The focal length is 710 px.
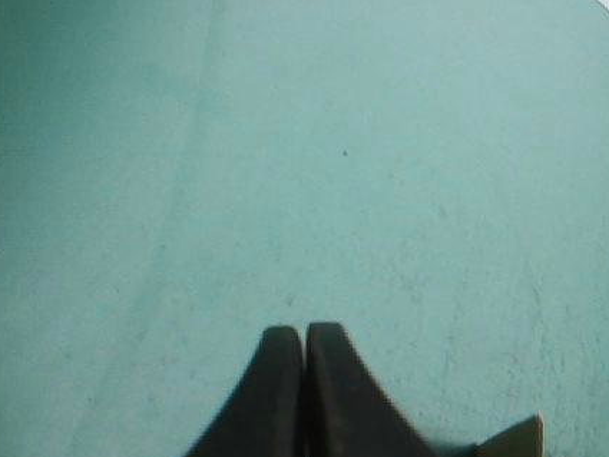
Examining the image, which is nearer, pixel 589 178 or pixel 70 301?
pixel 70 301

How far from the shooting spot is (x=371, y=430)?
0.277 feet

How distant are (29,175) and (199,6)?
0.12 meters

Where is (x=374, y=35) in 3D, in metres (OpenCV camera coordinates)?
(0.040, -0.110, 0.397)

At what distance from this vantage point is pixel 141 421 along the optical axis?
0.27 metres

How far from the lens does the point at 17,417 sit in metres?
0.25

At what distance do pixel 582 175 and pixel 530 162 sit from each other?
0.161ft

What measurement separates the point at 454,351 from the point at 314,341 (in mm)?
271

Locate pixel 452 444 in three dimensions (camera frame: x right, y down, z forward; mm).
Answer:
(71, 104, 349)

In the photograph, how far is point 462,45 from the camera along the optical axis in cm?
43.7

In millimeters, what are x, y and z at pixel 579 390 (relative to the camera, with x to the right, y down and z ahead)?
(155, 91, 409)

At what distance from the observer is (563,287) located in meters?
0.43

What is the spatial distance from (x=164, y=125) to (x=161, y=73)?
2.5 centimetres

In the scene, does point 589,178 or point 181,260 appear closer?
point 181,260

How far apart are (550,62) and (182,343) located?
0.33m

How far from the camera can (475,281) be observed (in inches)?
15.24

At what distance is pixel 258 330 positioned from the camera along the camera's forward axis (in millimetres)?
307

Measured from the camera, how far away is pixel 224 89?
33.0cm

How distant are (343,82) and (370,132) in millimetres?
30

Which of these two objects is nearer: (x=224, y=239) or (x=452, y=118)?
(x=224, y=239)

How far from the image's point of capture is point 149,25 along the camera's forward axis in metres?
0.32
